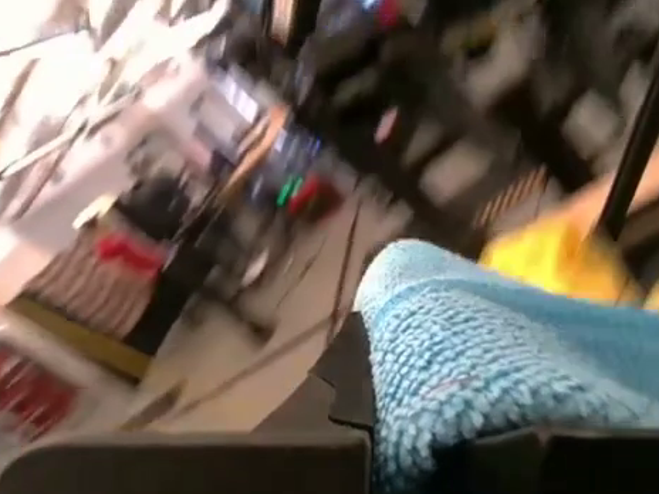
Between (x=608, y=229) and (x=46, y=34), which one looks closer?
(x=608, y=229)

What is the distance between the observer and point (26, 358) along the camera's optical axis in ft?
13.131

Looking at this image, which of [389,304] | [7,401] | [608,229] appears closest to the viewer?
[389,304]

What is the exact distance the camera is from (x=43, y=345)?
4.069 m

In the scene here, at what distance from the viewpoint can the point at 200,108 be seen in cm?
462.4

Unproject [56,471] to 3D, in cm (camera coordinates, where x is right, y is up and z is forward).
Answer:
(-2.1, -1.7, 3.5)

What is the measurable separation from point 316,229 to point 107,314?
2.118 m

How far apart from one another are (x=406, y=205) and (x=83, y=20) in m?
4.686

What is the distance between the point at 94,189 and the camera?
4.245 m

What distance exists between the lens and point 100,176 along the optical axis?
4.267 meters

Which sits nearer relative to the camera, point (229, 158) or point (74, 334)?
point (74, 334)

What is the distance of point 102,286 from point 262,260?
147.4 centimetres

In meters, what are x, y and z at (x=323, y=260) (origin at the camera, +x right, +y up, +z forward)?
(-0.051, -0.117, 3.996)

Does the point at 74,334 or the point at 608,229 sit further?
the point at 74,334

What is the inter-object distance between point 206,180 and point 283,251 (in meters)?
1.039

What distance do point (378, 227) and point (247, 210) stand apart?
169.4 centimetres

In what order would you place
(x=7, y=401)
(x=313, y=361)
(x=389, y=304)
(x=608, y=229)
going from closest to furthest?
(x=389, y=304), (x=608, y=229), (x=313, y=361), (x=7, y=401)

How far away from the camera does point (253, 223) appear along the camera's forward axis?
4.687m

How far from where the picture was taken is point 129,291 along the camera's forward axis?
4309 mm

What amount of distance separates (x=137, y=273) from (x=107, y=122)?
141.2 cm

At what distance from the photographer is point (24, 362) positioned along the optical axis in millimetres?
3995

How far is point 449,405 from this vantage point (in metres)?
0.062

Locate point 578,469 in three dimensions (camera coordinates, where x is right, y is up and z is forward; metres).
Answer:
(0.019, -0.017, 0.034)
